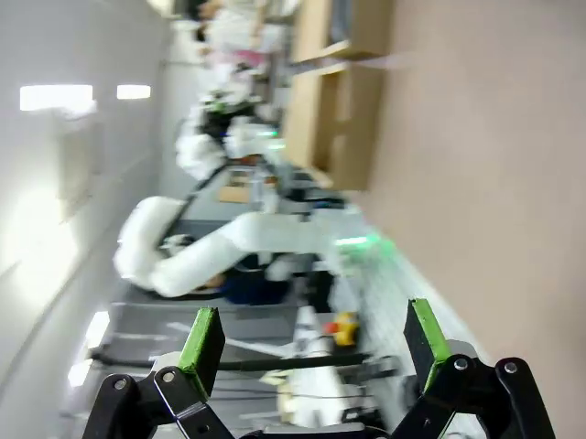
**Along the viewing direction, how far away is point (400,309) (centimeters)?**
75.2cm

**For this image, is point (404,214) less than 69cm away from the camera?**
yes

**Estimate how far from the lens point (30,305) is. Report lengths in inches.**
76.2in

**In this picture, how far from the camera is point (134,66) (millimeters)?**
3707mm

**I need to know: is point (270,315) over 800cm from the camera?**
no

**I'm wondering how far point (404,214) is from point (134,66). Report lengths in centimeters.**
443.7cm

